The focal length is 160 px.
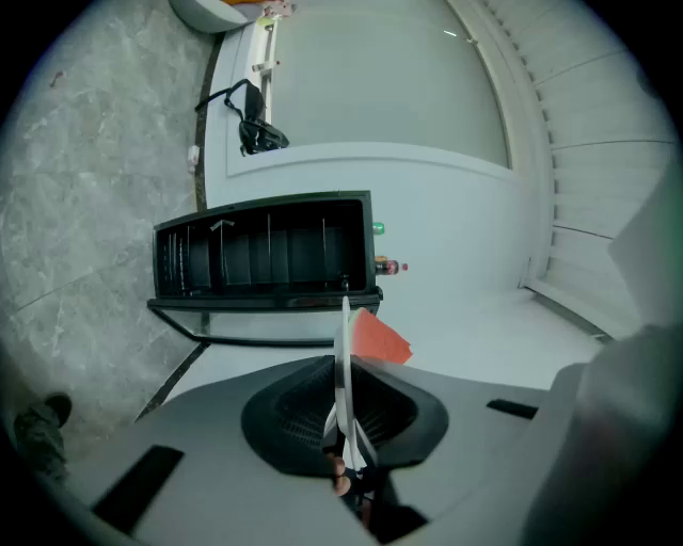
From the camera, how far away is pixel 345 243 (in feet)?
2.824

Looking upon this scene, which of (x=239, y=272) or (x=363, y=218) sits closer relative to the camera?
(x=363, y=218)

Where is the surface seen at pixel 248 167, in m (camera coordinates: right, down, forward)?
(-0.579, -0.662, 0.815)

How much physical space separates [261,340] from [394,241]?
0.975 meters

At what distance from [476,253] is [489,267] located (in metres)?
0.197

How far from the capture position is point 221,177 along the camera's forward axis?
0.823 meters

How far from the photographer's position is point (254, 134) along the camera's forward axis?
74.1 centimetres

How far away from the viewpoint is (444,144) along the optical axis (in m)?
0.861

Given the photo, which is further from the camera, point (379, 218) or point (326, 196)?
point (379, 218)

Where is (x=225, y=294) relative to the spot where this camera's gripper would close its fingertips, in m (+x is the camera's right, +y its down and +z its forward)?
(-0.469, 0.030, 0.452)

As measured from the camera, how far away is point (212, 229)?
0.613 m

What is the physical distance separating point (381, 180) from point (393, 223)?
26.6 cm

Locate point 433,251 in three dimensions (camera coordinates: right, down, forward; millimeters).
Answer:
(600, -150, 959)

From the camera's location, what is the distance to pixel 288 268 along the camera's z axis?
34.82 inches

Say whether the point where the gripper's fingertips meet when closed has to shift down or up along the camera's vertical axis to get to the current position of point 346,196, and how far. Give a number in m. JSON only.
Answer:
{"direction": "up", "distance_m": 0.337}

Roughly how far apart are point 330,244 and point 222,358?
93.0 cm

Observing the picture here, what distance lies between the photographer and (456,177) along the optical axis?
85.7cm

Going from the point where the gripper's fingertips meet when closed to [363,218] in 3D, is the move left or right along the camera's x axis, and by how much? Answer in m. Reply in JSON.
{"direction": "right", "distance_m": 0.072}

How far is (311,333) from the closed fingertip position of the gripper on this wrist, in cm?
81.1

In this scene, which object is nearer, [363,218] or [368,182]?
[363,218]

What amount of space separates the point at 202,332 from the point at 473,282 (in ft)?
6.403

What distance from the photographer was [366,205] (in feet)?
1.838

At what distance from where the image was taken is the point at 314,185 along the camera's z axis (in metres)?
0.868

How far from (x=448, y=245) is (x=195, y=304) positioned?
55.76 inches

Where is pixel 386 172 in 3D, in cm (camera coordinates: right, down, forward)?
(27.2, -61.1, 85.2)
